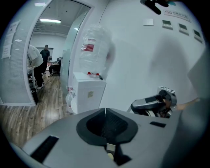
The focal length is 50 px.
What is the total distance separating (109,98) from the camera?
49.5 centimetres

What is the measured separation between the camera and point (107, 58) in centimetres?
49.9

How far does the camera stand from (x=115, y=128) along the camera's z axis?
0.07m

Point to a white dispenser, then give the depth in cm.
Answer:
(87, 93), 41.9 cm

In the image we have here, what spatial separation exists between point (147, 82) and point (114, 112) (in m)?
0.32

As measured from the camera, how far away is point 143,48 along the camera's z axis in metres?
0.25

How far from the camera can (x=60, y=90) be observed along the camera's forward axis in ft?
4.19

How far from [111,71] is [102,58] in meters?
0.15

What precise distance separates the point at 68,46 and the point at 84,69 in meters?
1.19

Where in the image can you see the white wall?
(140, 59)

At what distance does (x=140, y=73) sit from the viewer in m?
0.29

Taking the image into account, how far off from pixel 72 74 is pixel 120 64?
3.054ft

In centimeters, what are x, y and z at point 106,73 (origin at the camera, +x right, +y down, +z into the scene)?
(1.3, -12.0, 52.5)

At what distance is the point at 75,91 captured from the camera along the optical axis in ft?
1.28

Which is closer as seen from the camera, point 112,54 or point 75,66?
point 112,54

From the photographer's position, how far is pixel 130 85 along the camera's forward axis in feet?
1.15

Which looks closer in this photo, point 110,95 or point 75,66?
point 110,95

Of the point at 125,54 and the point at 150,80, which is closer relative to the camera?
the point at 150,80

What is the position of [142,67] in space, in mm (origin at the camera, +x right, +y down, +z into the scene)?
(257, -114, 281)
